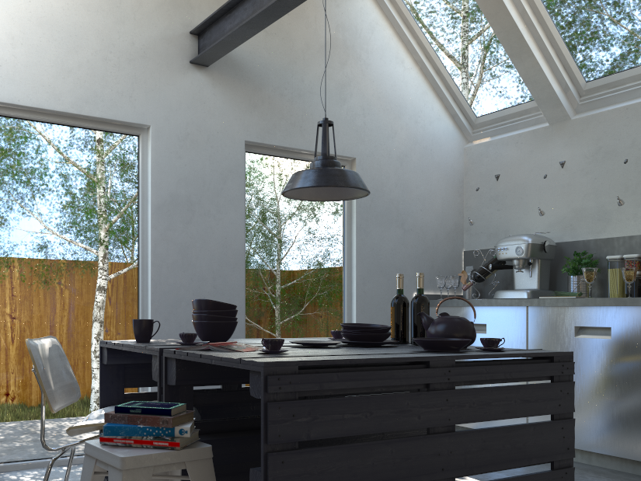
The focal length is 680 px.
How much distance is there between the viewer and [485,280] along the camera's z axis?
5350 mm

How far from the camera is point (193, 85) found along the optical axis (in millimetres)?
4567

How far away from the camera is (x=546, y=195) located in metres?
5.37

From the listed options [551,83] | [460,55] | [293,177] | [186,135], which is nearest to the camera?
[293,177]

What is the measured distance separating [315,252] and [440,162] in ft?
4.81

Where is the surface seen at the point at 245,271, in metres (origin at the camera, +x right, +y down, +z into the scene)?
(-0.53, 0.22, 4.76)

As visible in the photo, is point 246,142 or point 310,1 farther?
point 310,1

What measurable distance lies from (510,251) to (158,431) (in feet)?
11.7

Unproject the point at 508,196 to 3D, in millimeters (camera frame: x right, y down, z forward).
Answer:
(1482, -338, 5643)

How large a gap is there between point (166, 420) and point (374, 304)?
335cm

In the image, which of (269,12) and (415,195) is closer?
(269,12)

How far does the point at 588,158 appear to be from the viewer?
512 cm

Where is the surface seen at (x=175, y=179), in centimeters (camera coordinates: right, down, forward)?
(-94, -40, 442)

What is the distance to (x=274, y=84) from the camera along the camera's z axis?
4951mm

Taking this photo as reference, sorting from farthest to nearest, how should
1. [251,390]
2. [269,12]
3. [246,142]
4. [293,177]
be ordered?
[246,142] → [269,12] → [293,177] → [251,390]

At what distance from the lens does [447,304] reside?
529 centimetres

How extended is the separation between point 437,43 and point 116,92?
2.69m

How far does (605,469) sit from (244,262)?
8.58 feet

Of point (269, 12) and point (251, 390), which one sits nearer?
point (251, 390)

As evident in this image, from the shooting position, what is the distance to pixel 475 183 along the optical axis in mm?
5927

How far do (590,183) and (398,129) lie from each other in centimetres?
147

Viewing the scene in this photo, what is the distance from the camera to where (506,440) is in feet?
8.57

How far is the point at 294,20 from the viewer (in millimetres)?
5103
